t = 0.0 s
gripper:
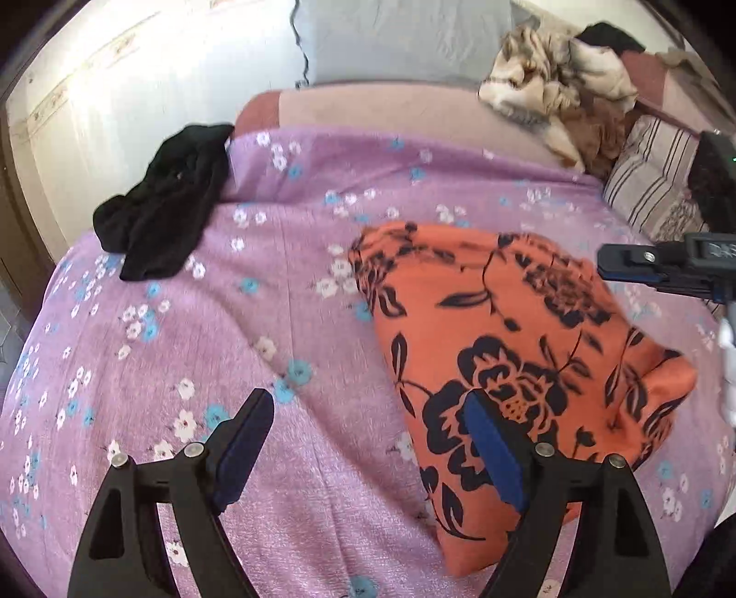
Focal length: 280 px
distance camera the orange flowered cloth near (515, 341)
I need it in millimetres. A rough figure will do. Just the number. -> 150
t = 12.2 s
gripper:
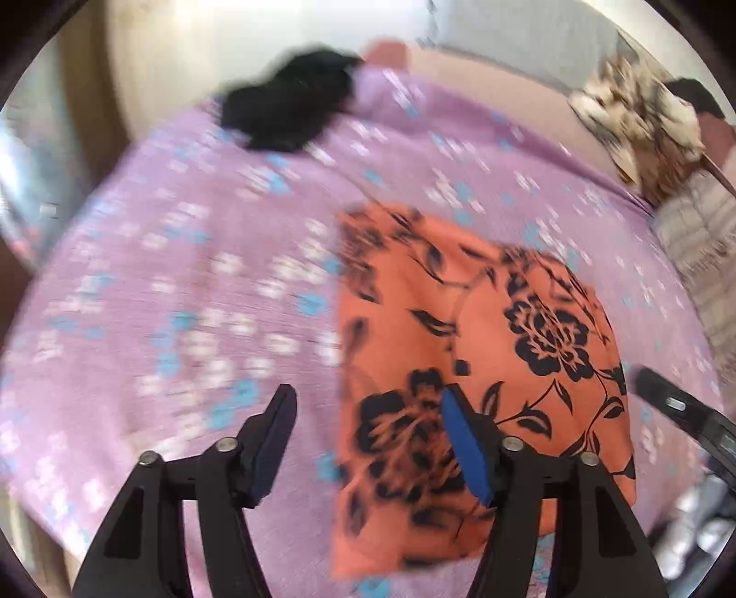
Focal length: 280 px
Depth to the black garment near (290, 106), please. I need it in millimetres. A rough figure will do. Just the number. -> 372
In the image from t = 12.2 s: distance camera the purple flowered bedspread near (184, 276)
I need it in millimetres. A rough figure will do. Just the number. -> 242
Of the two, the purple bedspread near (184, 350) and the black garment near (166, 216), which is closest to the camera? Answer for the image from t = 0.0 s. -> purple bedspread
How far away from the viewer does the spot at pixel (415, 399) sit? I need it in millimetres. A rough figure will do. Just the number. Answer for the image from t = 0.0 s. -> 145
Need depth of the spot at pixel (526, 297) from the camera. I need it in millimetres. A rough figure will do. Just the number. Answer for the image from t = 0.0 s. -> 175
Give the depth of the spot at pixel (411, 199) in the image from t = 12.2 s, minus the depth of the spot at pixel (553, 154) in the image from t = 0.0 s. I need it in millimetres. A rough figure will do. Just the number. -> -106
